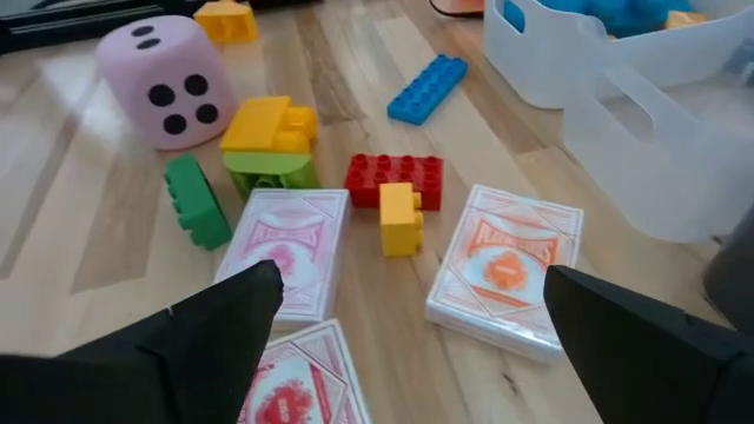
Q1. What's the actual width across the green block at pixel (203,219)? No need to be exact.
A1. 2 cm

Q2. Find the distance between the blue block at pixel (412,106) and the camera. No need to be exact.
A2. 31 cm

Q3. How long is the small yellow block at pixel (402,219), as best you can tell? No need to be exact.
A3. 4 cm

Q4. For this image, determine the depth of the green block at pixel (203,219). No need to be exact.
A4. 23 cm

